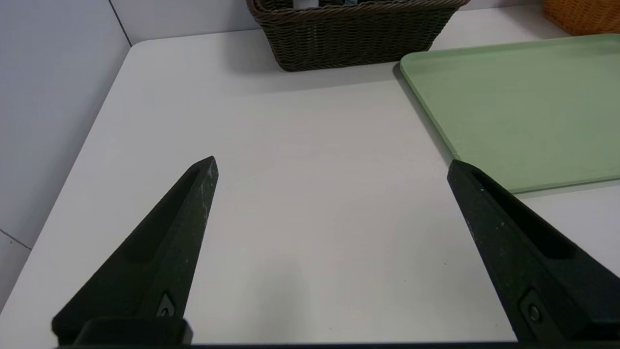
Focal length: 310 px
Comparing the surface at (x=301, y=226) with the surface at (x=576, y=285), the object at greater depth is the surface at (x=301, y=226).
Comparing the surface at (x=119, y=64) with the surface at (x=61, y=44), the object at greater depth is the surface at (x=119, y=64).
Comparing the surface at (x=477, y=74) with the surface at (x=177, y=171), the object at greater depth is the surface at (x=477, y=74).
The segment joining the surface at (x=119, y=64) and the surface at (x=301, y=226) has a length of 45.1cm.
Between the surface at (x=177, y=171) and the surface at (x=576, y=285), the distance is 35.0cm.
